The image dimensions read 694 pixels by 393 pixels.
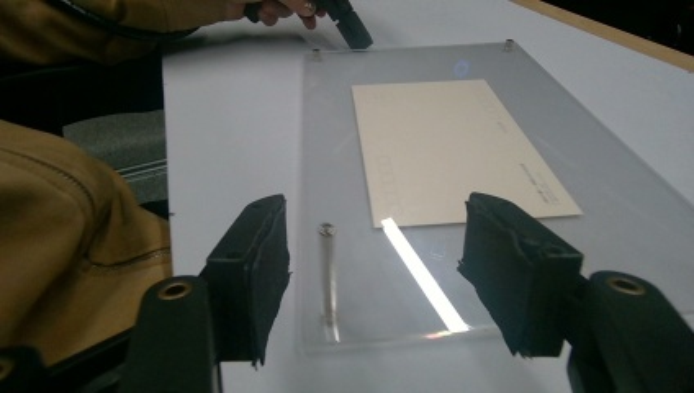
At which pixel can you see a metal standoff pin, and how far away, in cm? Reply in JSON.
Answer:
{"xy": [328, 277], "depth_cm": 19.4}

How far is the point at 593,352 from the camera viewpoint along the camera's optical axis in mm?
61

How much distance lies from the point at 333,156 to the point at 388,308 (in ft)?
0.42

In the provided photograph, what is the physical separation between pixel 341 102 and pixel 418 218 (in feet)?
0.49

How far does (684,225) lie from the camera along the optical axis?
0.711 feet

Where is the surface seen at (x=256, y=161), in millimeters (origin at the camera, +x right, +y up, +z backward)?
(-67, 26, -265)

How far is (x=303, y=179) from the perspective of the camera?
0.25m

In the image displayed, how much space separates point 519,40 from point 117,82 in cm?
46.7

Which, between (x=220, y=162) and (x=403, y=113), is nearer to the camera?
(x=220, y=162)

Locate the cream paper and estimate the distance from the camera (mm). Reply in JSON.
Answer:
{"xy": [450, 148], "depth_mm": 272}

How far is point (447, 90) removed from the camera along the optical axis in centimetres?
33.5

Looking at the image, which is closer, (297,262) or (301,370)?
(301,370)

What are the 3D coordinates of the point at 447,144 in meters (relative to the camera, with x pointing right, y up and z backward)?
(0.079, 0.040, -0.276)

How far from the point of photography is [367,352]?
0.17 meters

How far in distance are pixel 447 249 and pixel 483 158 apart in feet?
0.31

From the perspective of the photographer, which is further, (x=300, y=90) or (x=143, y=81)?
(x=143, y=81)

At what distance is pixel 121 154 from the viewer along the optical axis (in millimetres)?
1200

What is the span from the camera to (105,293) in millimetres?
212

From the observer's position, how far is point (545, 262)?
0.222ft
